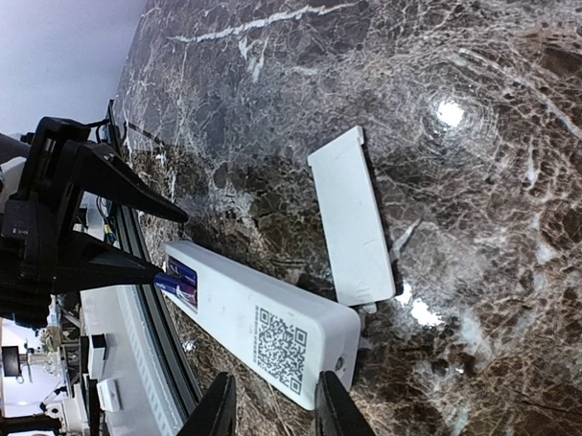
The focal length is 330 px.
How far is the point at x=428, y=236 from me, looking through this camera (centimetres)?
9.5 cm
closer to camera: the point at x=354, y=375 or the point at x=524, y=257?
the point at x=524, y=257
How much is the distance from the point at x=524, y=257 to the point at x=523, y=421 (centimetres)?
4.7 cm
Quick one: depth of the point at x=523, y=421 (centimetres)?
6.4 cm
